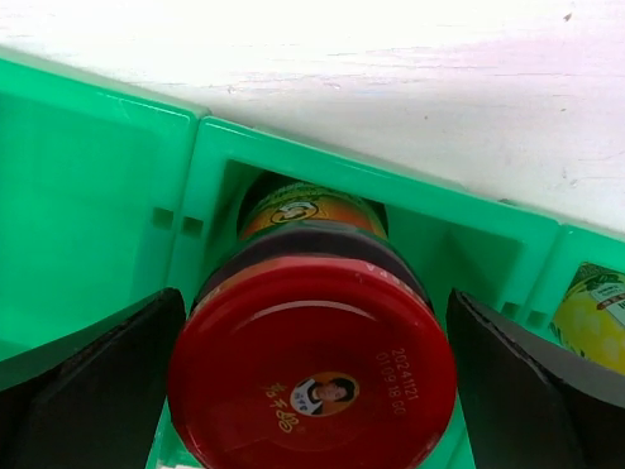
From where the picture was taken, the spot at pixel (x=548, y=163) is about 0.229 m away.
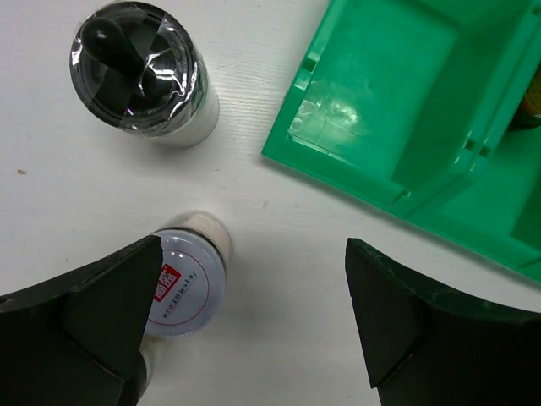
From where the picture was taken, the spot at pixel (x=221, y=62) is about 0.265 m away.
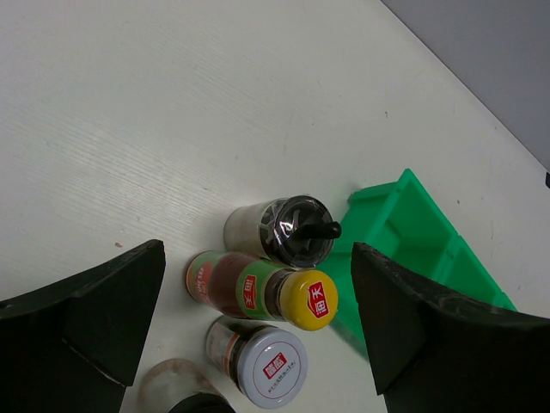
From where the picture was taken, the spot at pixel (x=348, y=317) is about 0.388 m away.
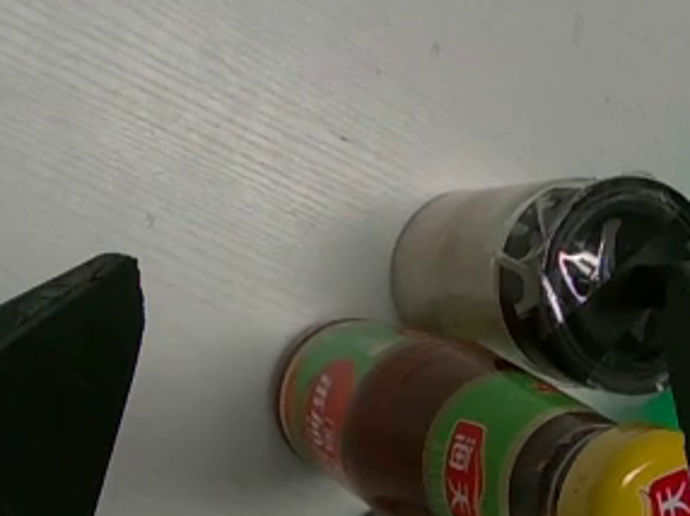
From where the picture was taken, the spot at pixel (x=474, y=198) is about 0.321 m away.
